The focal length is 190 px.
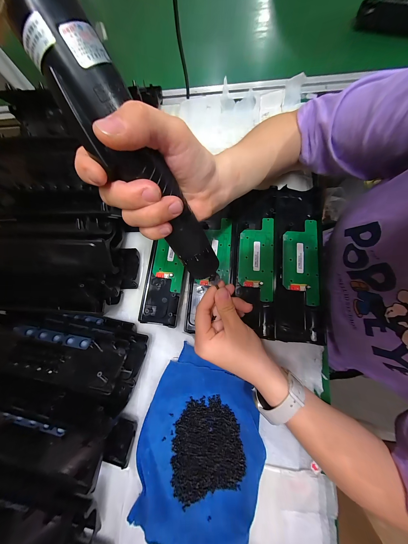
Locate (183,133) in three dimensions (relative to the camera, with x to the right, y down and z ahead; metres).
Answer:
(-0.014, -0.094, 0.129)

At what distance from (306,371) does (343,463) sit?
96 mm

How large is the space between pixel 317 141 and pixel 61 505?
0.56m

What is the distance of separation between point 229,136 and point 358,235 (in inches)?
11.65

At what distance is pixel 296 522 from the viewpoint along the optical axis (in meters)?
0.24

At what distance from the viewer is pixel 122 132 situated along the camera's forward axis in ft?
0.34

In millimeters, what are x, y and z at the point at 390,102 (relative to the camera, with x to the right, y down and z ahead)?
(180, -164, 185)

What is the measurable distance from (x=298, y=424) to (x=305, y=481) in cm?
11.3

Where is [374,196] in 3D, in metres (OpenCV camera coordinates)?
(0.195, -0.087, 0.218)

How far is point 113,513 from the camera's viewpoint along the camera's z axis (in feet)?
0.87

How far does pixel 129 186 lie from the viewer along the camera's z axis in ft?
0.43

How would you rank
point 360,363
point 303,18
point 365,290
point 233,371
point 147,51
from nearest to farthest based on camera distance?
point 233,371 < point 365,290 < point 360,363 < point 147,51 < point 303,18

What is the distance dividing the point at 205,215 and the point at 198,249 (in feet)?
0.12

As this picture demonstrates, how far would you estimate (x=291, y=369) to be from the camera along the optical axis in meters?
0.28

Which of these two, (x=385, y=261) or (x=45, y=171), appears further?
(x=45, y=171)

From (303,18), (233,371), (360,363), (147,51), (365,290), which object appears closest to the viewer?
(233,371)

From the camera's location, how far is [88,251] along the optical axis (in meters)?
0.27

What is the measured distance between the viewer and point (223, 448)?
26.0 centimetres

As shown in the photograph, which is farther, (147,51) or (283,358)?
(147,51)

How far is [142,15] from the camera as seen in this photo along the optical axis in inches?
16.10

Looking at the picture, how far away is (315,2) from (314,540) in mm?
1549

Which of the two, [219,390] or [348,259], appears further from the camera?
[219,390]

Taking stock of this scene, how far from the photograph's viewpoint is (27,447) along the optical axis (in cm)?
26.4
